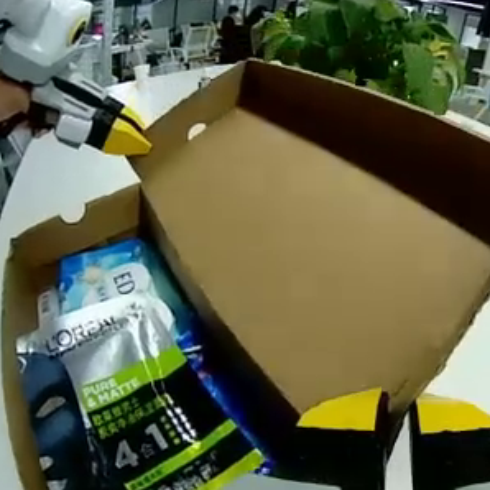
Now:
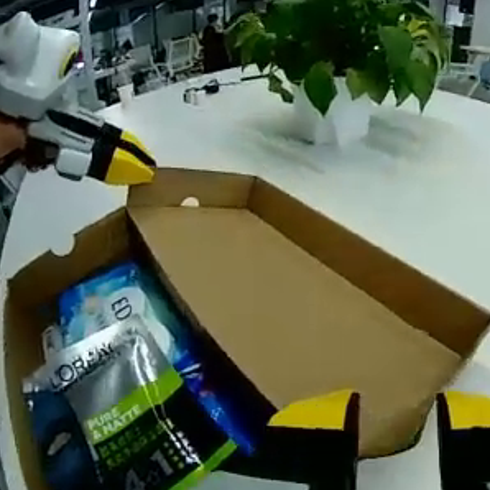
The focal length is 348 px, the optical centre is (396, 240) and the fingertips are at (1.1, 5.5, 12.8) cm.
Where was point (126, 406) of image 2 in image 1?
[124, 377]
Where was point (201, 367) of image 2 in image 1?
[202, 349]
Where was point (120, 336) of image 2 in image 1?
[124, 309]
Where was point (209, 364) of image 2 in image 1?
[209, 346]
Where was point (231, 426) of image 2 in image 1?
[227, 406]
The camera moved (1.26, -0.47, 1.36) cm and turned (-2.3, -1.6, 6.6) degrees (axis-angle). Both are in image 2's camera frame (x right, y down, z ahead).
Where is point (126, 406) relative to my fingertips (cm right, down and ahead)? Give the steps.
In image 1: (124, 377)
Lens distortion: too large to triangulate
Depth: about 13.5 cm
Right of the camera: about -15.4 cm
Down from the camera: about 9.4 cm
From the fingertips = (right, down, depth) - fingertips = (-15.4, 9.4, 13.5) - (1.1, 5.5, 12.8) = (-16.5, 3.9, 0.7) cm
Would closing now pinch that exact spot? no
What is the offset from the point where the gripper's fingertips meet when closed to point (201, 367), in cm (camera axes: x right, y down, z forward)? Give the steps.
In image 1: (202, 349)
Lens distortion: too large to triangulate
Depth: about 18.7 cm
Right of the camera: about -12.5 cm
Down from the camera: about 8.2 cm
From the fingertips = (right, down, depth) - fingertips = (-12.5, 8.2, 18.7) - (1.1, 5.5, 12.8) = (-13.6, 2.7, 5.9) cm
Would closing now pinch that exact spot? no
